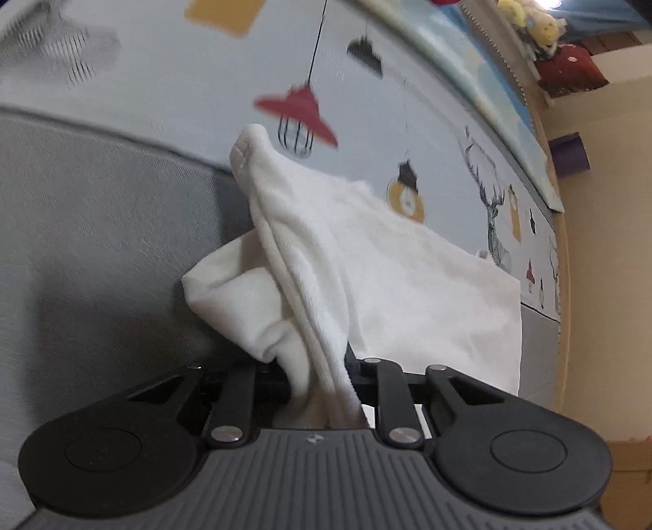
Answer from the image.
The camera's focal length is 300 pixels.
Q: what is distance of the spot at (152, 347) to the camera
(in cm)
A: approximately 14.2cm
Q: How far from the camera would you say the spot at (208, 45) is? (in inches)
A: approximately 6.8in
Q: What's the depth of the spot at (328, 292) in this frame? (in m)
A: approximately 0.121m
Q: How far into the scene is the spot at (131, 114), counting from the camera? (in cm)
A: approximately 14.1cm
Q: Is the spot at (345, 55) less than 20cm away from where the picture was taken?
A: no
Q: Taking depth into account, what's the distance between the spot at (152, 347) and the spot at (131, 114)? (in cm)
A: approximately 13.9cm
